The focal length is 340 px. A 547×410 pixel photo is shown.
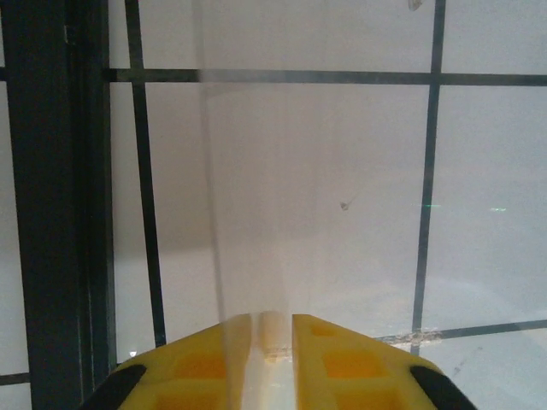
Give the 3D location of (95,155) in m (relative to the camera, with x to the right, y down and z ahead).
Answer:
(-0.054, -0.016, 0.102)

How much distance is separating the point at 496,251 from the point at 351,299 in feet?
0.204

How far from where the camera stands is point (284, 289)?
124 millimetres

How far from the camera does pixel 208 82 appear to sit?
107 millimetres

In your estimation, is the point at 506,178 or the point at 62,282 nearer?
the point at 62,282

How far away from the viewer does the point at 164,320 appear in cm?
12.0

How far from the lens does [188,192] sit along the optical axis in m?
0.113

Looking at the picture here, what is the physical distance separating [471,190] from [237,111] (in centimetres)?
9.2

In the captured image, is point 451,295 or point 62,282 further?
point 451,295

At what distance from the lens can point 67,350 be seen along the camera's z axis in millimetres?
107

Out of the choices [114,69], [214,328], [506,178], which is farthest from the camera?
[506,178]

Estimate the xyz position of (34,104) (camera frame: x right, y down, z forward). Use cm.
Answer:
(-6.7, -2.9, 9.5)

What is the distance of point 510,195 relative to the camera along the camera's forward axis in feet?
0.428

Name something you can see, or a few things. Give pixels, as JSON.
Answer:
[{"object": "clear pane", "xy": [325, 171]}]

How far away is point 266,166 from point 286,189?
0.011 metres

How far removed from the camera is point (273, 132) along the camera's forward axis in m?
0.113

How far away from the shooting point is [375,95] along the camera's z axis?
0.378 feet

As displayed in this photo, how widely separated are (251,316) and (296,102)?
7.7cm
